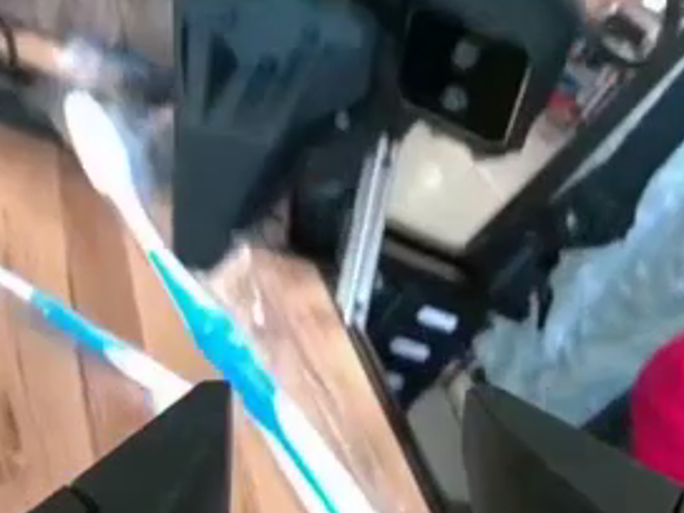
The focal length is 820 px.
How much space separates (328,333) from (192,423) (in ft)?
1.702

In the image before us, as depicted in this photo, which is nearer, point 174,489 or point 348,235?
point 174,489

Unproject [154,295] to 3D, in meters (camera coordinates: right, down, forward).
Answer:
(-0.119, 0.025, 0.506)

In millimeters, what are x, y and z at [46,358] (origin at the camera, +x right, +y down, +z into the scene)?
(-150, 52, 401)

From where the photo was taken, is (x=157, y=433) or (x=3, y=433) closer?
(x=157, y=433)

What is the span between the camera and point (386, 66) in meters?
0.266

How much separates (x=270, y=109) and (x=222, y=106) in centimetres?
1.3

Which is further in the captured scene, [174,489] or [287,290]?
[287,290]

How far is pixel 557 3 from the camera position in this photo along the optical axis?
0.882ft

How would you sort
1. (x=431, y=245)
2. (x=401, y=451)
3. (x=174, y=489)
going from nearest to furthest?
1. (x=174, y=489)
2. (x=401, y=451)
3. (x=431, y=245)

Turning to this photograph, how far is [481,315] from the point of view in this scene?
0.834 m

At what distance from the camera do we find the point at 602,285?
2.419 meters

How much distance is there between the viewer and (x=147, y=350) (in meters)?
0.457

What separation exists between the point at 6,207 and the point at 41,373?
139 millimetres

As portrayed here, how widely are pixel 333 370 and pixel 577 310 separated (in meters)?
2.012

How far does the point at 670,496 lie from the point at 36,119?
56.2cm

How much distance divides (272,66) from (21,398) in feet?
0.736

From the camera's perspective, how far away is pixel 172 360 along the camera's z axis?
0.462 m

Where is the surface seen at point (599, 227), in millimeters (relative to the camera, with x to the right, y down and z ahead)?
(246, -27, 813)

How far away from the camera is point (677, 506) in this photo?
0.236 feet

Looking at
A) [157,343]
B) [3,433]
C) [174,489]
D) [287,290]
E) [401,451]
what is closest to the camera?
[174,489]

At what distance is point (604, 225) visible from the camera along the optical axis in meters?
0.813

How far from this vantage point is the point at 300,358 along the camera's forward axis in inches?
21.73
